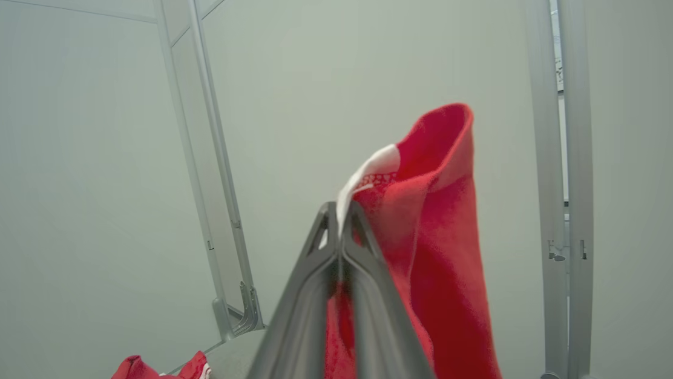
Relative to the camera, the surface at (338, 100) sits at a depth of 68 centimetres.
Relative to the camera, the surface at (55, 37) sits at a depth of 67 centimetres.
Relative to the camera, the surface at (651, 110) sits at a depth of 39 centimetres.
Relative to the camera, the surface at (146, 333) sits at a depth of 92 centimetres.
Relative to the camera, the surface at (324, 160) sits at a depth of 75 centimetres.
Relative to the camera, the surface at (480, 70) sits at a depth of 50 centimetres.
